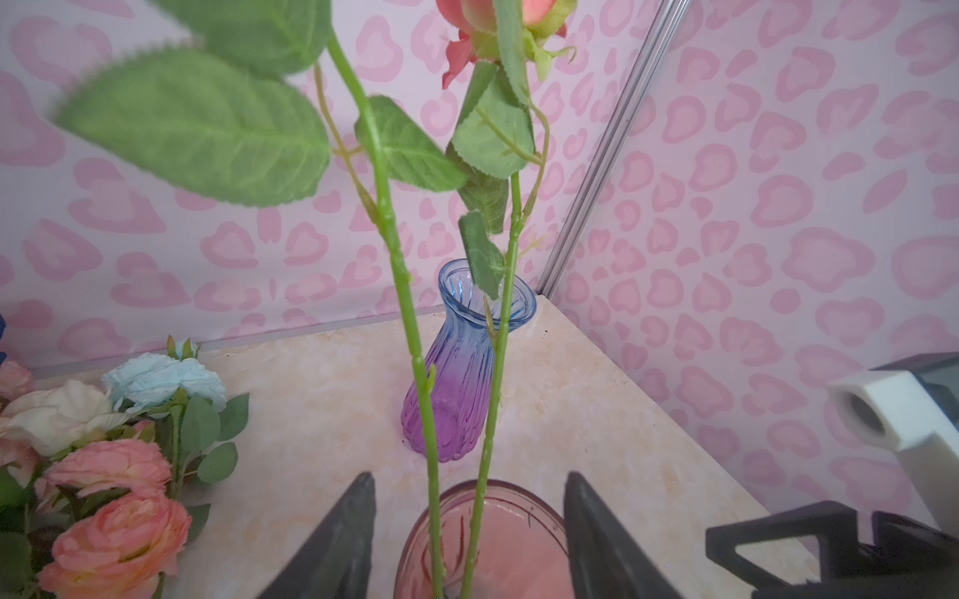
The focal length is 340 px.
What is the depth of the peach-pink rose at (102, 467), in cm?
25.5
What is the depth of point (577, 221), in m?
0.749
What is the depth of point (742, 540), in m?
0.199
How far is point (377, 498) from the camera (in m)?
0.365
